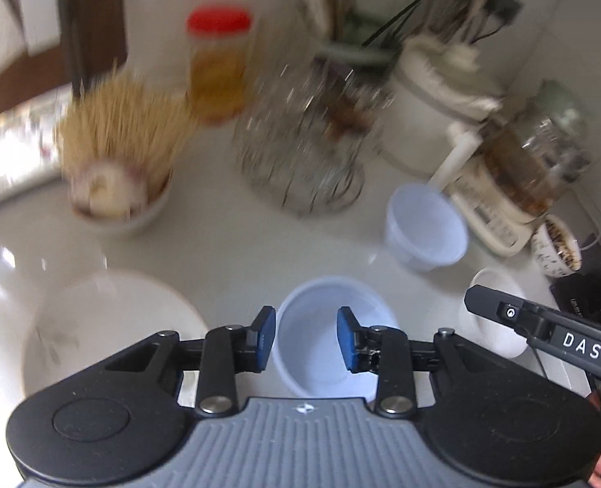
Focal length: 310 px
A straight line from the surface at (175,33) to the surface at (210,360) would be 19.1 inches long.
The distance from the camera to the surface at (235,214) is 14.1 inches.
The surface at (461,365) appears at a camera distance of 2.9 inches.
